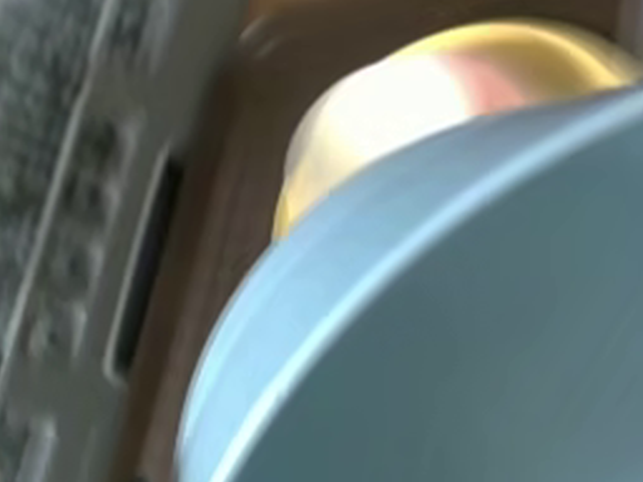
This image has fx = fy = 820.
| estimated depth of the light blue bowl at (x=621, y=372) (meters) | 0.139 |
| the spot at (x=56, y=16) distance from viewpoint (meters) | 0.677 |
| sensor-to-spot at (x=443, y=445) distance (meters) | 0.135 |
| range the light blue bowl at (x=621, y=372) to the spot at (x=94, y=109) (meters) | 0.396 |
